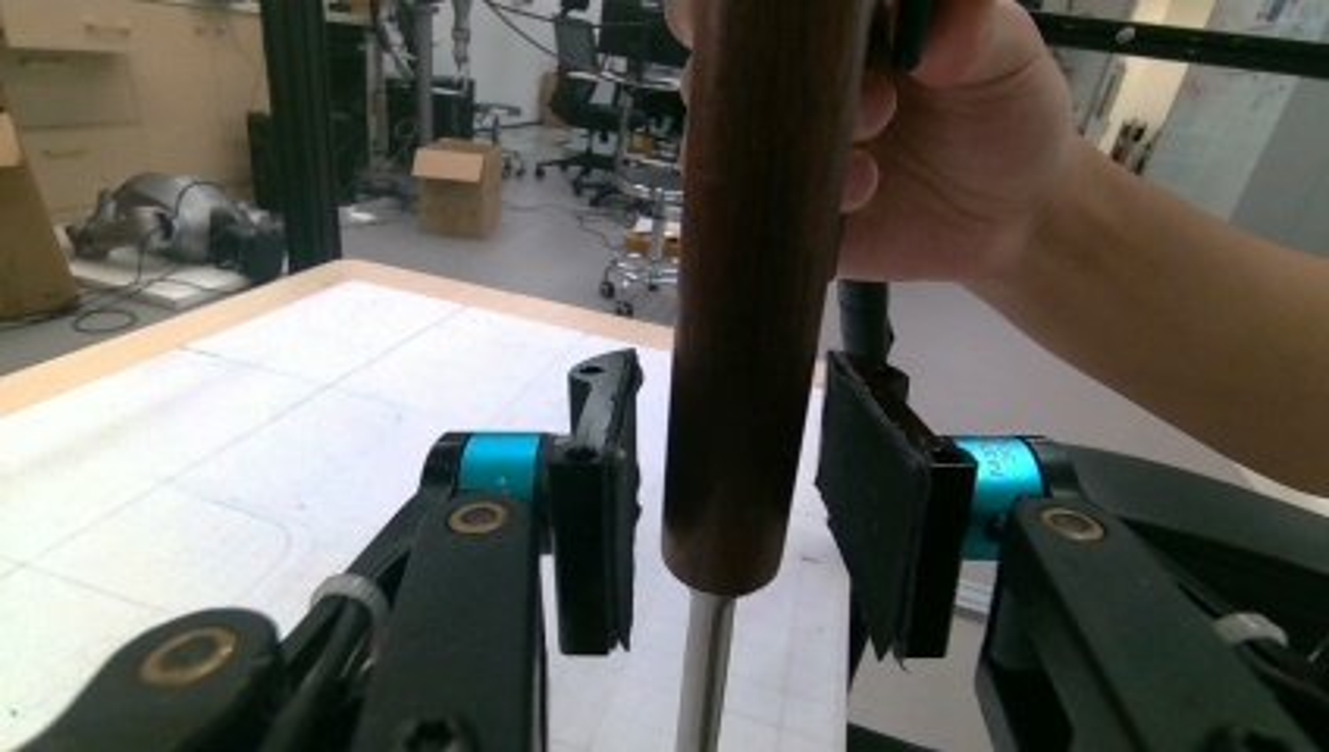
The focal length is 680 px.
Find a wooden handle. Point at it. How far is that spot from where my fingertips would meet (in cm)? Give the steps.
Where the fingertips would meet: pixel (722, 420), depth: about 11.4 cm
Wooden handle: pixel (778, 54), depth: about 6.9 cm
Forward = object depth - fingertip depth = 6.9 - 11.4 = -4.5 cm
Right of the fingertips: about 0.2 cm
Down from the fingertips: about -4.0 cm
Total distance = sqrt(forward^2 + right^2 + down^2) = sqrt((-4.5)^2 + 0.2^2 + (-4.0)^2) = 6.0 cm
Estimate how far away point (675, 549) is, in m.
0.095
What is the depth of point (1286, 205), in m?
2.542
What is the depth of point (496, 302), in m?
0.689
